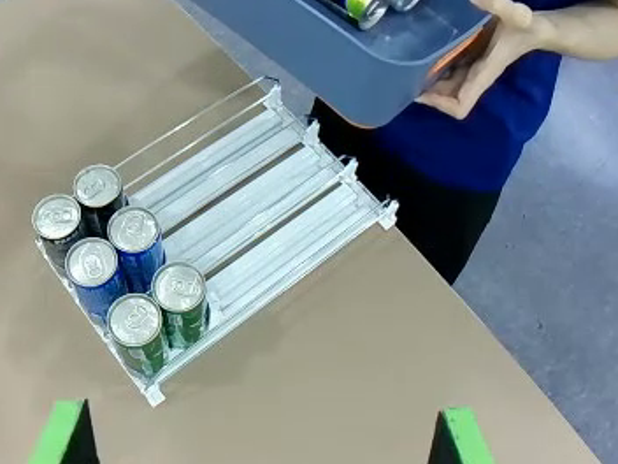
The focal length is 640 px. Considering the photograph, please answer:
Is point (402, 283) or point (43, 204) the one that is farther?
point (402, 283)

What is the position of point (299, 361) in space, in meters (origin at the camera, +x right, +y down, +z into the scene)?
(-0.010, 0.147, 0.712)

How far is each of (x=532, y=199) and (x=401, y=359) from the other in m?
1.403

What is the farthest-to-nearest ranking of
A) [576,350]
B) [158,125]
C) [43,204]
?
[576,350] > [158,125] > [43,204]

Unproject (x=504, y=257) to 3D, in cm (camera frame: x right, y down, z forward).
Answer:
(59.5, 7.4, 186.0)

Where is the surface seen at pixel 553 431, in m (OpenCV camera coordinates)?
(0.305, 0.241, 0.715)

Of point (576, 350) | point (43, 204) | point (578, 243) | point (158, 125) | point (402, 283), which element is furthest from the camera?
point (578, 243)

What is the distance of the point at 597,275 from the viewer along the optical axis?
1.896 metres

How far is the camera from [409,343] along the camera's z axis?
0.739 m

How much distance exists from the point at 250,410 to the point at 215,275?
0.543 ft

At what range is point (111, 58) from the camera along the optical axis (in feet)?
2.847

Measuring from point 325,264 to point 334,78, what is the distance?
0.295 metres

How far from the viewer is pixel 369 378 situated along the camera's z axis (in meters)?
0.714

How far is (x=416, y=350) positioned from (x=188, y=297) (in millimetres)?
297

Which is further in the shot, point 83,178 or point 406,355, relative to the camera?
point 406,355

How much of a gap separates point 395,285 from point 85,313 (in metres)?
0.371

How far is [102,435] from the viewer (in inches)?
25.33

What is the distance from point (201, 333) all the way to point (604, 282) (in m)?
1.628

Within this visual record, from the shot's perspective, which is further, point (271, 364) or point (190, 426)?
point (271, 364)

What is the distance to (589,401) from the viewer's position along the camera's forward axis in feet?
5.615

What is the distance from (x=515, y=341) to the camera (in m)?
1.756

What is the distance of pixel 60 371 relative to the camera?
667 millimetres

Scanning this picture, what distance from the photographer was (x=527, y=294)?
1823 mm
